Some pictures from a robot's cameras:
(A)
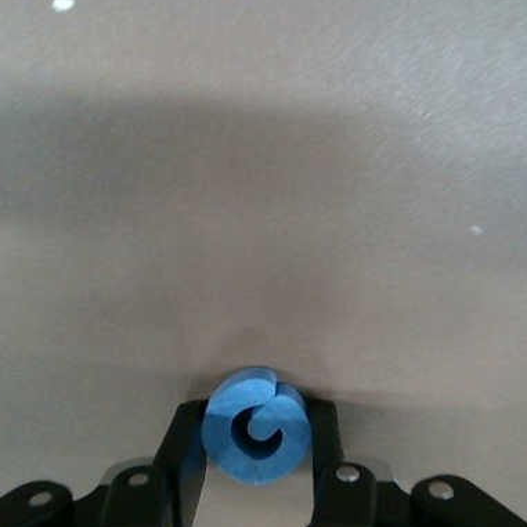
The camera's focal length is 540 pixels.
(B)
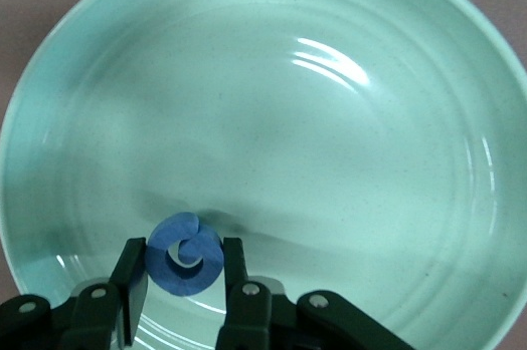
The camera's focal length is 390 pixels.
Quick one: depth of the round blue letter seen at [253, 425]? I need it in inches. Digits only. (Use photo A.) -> 5.9
